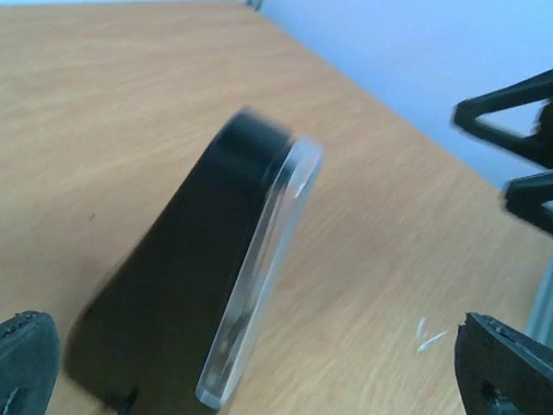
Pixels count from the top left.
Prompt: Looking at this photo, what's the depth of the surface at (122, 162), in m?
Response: 0.40 meters

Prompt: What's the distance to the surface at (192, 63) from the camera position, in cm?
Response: 58 centimeters

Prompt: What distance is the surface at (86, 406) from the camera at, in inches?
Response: 10 inches

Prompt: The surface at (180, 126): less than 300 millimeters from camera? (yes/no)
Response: no

